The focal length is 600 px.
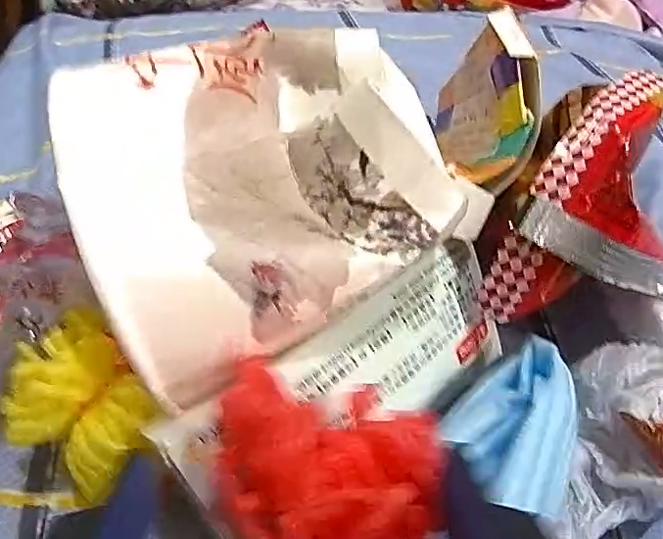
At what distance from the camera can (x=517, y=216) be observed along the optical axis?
5.87 inches

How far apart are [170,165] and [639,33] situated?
52.3 centimetres

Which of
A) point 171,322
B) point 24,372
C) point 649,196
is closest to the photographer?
point 171,322

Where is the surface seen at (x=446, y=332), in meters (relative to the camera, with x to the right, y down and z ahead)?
(0.030, 0.016, 0.155)

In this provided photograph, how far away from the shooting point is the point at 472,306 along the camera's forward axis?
0.161 meters

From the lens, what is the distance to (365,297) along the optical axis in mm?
132

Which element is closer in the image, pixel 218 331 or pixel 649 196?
pixel 218 331

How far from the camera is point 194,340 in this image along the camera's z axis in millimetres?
115

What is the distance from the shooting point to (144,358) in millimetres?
111

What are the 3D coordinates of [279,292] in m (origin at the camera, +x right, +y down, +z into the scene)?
(-0.010, 0.005, 0.121)

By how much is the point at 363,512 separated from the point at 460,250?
0.081m

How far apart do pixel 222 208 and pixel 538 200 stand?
0.255 ft

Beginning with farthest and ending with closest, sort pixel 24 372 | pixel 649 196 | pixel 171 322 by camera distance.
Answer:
pixel 649 196 → pixel 24 372 → pixel 171 322

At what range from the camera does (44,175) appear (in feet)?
0.811

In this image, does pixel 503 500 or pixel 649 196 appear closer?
pixel 503 500

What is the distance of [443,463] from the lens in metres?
0.106

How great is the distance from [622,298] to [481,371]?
51 mm

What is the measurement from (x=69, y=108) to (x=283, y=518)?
9.6 cm

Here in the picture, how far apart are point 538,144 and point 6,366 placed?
0.497 feet

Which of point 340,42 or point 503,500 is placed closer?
point 503,500

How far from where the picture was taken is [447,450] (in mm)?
109

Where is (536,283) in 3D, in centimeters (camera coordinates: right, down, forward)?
(5.4, 0.3, 15.3)

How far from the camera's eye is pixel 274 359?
12.5 centimetres
